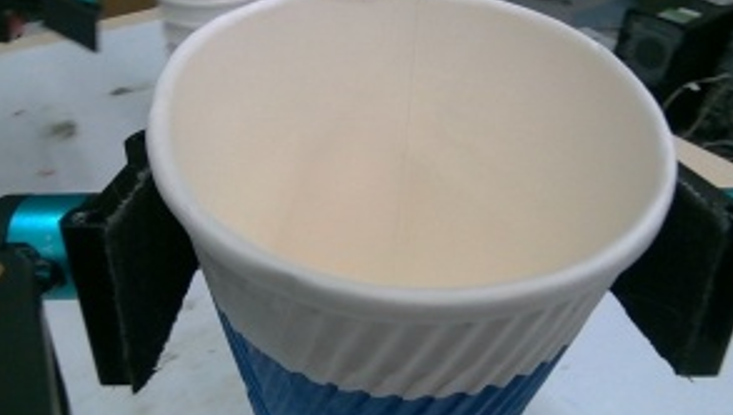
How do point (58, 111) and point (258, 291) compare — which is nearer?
point (258, 291)

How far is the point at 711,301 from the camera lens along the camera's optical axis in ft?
0.26

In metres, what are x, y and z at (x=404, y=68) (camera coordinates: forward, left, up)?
(0.121, -0.008, 0.031)

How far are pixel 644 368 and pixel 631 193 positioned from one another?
0.687 feet

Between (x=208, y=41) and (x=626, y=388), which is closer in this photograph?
(x=208, y=41)

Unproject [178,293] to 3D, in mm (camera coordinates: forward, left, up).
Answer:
(93, 32, -15)

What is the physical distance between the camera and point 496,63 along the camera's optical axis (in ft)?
0.37

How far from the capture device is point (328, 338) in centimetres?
6.4

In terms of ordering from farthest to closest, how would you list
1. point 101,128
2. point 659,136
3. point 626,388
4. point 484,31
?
1. point 101,128
2. point 626,388
3. point 484,31
4. point 659,136

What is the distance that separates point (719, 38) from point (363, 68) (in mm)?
1642

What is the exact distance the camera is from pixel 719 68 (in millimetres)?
1458

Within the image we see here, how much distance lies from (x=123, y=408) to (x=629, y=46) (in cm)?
154.2

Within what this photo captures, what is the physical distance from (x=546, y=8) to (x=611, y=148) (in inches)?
101.33

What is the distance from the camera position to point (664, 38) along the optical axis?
4.457ft

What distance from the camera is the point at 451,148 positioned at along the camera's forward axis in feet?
0.42

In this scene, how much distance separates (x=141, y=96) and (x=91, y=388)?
0.27m

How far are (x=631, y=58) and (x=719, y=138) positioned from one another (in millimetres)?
340

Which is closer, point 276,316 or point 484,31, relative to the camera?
point 276,316

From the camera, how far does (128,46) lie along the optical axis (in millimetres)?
515

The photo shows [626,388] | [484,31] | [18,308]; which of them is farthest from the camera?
[626,388]

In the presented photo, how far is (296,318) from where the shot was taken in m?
0.06

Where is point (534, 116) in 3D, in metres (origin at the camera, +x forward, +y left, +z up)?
(0.107, -0.033, 0.018)

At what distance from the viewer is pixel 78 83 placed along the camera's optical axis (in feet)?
1.50
